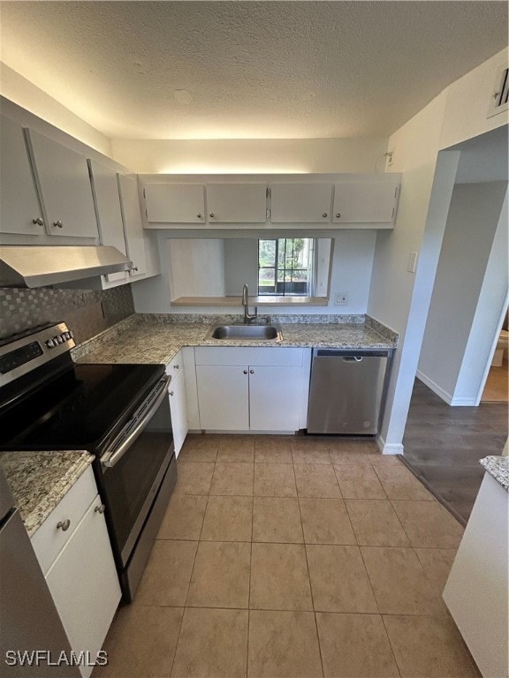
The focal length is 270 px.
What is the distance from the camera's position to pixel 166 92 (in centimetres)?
154

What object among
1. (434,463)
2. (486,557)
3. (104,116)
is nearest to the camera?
(486,557)

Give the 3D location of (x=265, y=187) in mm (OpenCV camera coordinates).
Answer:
(86, -1178, 2088)

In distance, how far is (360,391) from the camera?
2.24m

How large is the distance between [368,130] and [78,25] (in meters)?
1.92

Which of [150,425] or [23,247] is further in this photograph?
[150,425]

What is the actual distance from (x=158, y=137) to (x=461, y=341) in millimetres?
3458

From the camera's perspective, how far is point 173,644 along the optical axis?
1.17 m

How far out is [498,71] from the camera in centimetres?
123

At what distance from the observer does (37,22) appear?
3.44ft

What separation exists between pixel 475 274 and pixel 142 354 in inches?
125

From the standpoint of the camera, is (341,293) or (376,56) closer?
(376,56)

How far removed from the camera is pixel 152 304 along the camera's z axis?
2.66 meters

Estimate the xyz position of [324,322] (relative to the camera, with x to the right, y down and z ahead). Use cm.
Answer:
(70, -16, 268)

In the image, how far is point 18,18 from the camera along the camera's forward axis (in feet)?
3.38

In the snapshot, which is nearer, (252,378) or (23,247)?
(23,247)

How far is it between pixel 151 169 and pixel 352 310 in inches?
87.3

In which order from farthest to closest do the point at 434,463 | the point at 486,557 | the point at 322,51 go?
1. the point at 434,463
2. the point at 322,51
3. the point at 486,557

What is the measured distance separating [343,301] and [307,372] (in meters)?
0.87

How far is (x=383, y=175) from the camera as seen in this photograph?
2045 mm

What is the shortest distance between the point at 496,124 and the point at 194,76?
4.91ft

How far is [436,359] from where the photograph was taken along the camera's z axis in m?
3.19

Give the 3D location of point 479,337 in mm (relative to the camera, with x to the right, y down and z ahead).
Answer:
(2287, -13, 2732)
